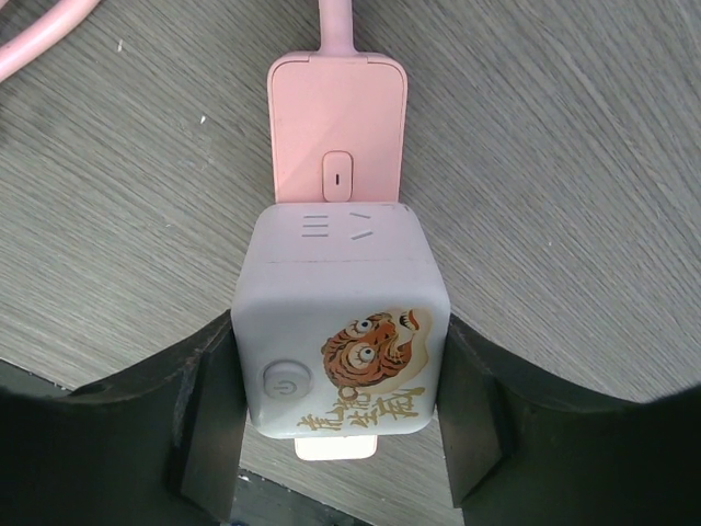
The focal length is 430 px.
The distance from the spot at 272,102 to the white cube plug located at 341,330 is 74 mm.
Measured from the camera, the white cube plug located at 341,330 is 110 mm away.
The distance separating the pink power strip located at 337,125 and the spot at 186,147 is roughly 66 mm.
A string stretched from the spot at 219,233 to the spot at 539,349 would measure 179 mm.
